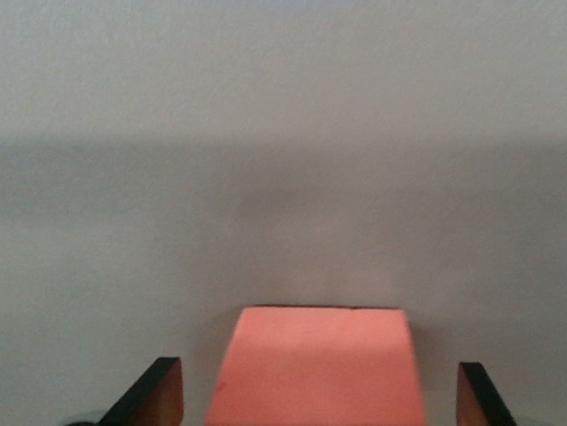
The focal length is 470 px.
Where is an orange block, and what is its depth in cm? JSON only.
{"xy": [317, 396], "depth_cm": 14.2}
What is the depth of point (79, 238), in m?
0.176
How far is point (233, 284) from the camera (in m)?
0.183
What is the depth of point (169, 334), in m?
0.190
